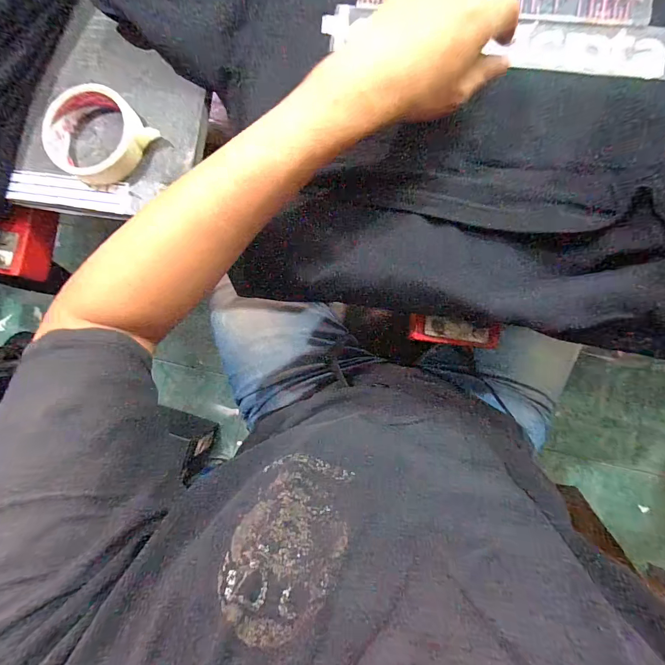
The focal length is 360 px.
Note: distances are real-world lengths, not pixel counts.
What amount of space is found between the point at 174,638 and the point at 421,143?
375mm

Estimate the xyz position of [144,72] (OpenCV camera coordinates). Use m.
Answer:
(-0.194, -0.267, 0.352)

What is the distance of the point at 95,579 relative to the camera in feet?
0.523

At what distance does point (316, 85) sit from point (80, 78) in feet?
0.998

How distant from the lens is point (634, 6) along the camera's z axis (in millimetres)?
321

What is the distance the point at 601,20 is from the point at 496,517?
0.435m

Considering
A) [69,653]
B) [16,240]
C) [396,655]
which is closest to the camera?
[69,653]

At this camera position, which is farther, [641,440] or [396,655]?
[641,440]

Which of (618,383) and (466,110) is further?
(618,383)

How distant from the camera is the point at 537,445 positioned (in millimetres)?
508

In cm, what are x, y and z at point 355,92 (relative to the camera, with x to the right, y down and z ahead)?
(1.4, -15.6, 22.9)

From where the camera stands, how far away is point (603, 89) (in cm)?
32.2

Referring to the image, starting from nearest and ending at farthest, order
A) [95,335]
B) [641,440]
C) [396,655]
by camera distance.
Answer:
[396,655]
[95,335]
[641,440]

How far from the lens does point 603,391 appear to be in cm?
51.7

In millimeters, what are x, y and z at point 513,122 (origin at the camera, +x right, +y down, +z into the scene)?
(161, -190, 324)

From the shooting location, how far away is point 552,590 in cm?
21.9

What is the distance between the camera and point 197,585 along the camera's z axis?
17.6 cm

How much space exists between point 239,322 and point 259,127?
0.363 m

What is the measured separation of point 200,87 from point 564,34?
0.343m

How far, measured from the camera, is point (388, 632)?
16.6 centimetres

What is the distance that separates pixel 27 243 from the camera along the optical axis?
0.382 m

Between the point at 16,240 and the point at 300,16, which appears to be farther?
the point at 16,240

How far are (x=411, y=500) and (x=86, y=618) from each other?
201 millimetres
